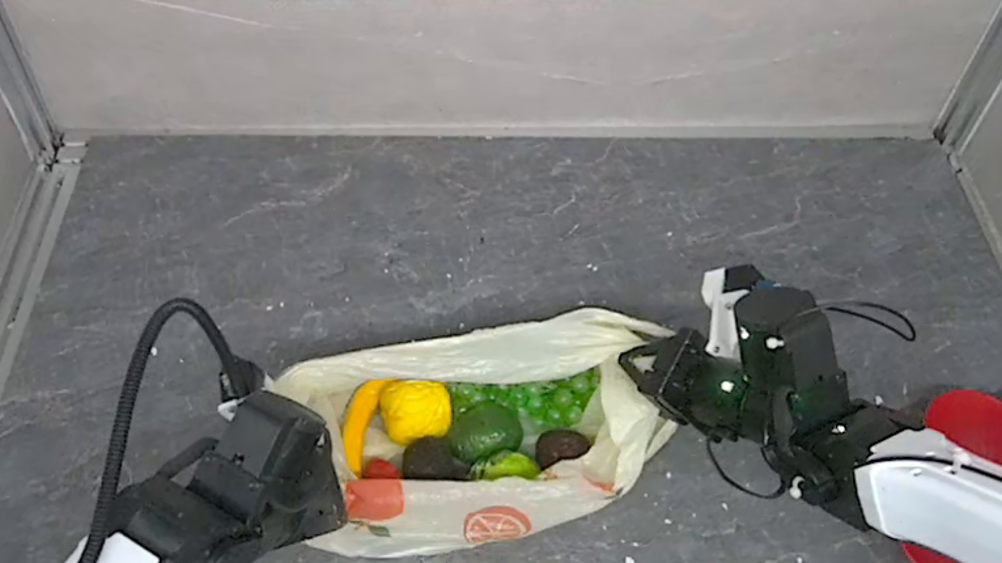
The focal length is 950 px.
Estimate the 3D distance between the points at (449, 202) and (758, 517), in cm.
49.6
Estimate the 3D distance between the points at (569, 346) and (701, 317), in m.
0.249
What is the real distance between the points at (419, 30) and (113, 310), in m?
0.479
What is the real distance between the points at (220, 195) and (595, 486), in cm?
60.6
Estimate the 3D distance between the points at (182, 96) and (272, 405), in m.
0.679
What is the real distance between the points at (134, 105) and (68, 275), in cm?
25.3
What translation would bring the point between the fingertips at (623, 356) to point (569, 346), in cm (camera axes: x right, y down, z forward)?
-5.2, -1.2, -1.6
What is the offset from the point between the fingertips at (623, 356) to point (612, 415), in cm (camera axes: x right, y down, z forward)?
-1.8, 4.5, -4.9
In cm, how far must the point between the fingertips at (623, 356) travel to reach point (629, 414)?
6.9
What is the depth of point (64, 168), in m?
1.235
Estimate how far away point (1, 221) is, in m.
1.203
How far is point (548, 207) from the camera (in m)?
1.163
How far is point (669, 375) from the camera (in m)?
0.778
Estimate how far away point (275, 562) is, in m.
0.885
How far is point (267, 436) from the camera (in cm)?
63.8
